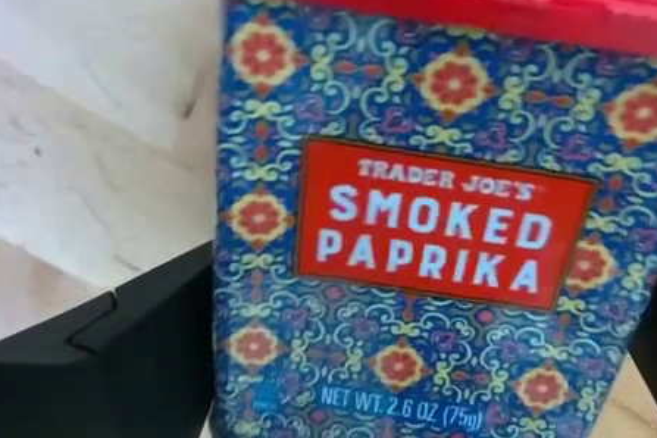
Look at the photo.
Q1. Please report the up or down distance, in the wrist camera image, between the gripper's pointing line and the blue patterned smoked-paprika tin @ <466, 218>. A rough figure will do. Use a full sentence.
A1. Viewed through the wrist-mounted camera, the blue patterned smoked-paprika tin @ <466, 218> is displaced vertically from the gripper's boresight by 3cm up.

